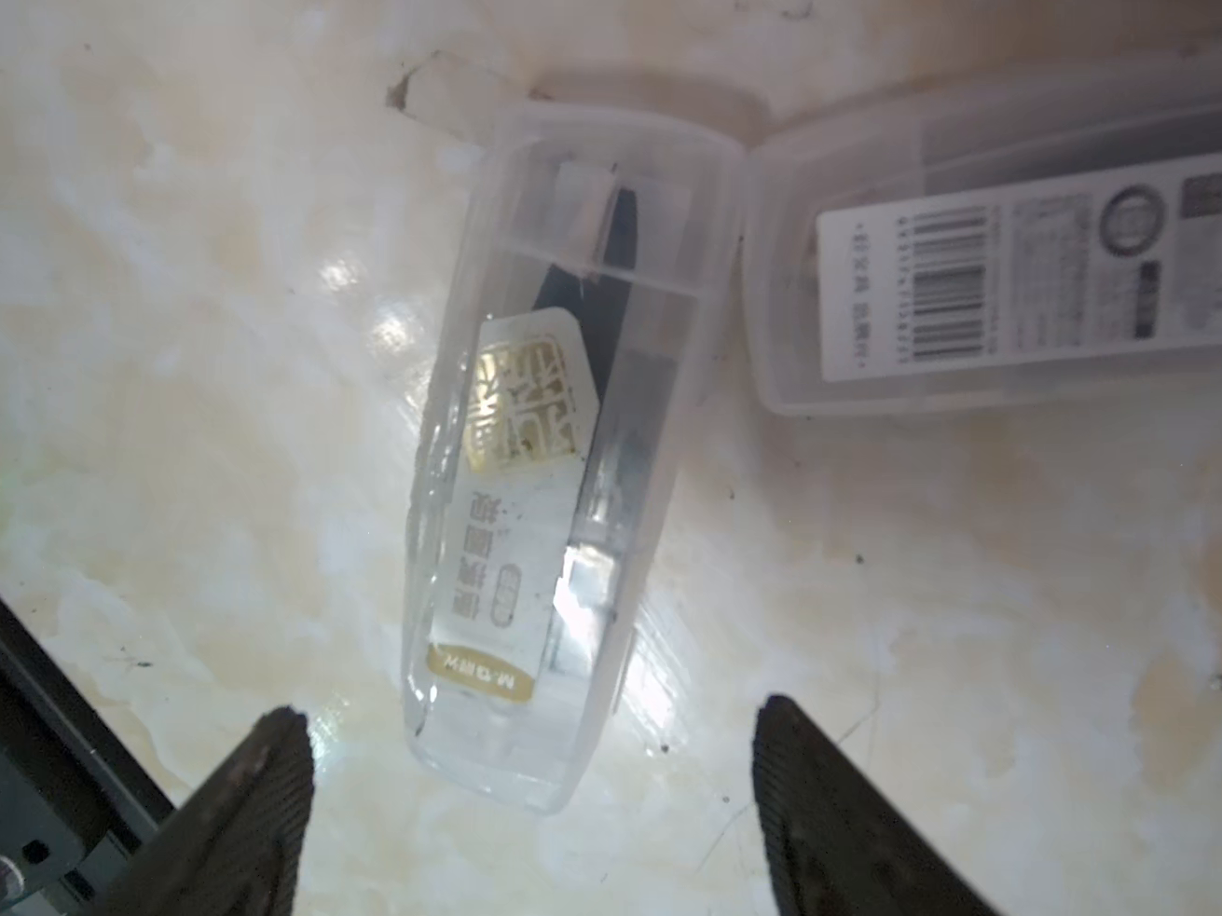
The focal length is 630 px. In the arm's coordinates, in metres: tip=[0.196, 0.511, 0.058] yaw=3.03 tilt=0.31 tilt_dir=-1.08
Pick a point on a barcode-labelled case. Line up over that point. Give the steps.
Barcode-labelled case: pixel (1111, 273)
Spot straight below the gripper: (561, 633)
Error right in the picture ≈ 0.079 m
Error up in the picture ≈ 0.066 m
Picture right, in the arm's axes = (cos(yaw), sin(yaw)) = (cos(3.03), sin(3.03)) = (-0.994, 0.111)
Picture up, in the arm's axes = (-sin(yaw), cos(yaw)) = (-0.111, -0.994)
Move = error right · picture right + error up · picture up = 0.079 · (-0.994, 0.111) + 0.066 · (-0.111, -0.994) = (-0.086, -0.057) m
Goal = tip + move = (0.196, 0.511) + (-0.086, -0.057) = (0.110, 0.454) m
Distance to move = √((-0.086)² + (-0.057)²) = 0.103 m
Lined up to begin with (within 0.02 m)? 0.103 ≥ 0.02, so no
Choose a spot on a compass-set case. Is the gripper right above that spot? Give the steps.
Compass-set case: pixel (552, 466)
Spot straight below the gripper: (561, 633)
Error right in the picture ≈ -0.002 m
Error up in the picture ≈ 0.033 m
Picture right, in the arm's axes = (cos(yaw), sin(yaw)) = (cos(3.03), sin(3.03)) = (-0.994, 0.111)
Picture up, in the arm's axes = (-sin(yaw), cos(yaw)) = (-0.111, -0.994)
Move = error right · picture right + error up · picture up = -0.002 · (-0.994, 0.111) + 0.033 · (-0.111, -0.994) = (-0.002, -0.033) m
Goal = tip + move = (0.196, 0.511) + (-0.002, -0.033) = (0.194, 0.478) m
Distance to move = √((-0.002)² + (-0.033)²) = 0.033 m
Lined up (within 0.02 m)? 0.033 ≥ 0.02, so no
